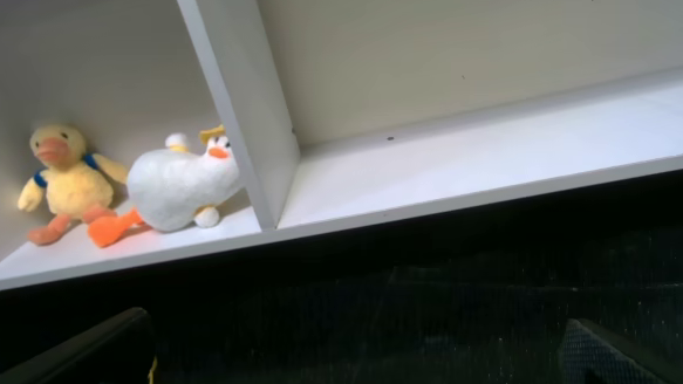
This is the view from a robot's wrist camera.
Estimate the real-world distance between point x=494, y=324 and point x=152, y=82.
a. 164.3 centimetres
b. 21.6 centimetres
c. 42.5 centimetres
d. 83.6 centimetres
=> c
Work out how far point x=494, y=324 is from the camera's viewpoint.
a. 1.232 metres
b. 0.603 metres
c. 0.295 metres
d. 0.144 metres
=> c
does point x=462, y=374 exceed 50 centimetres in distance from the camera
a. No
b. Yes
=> a
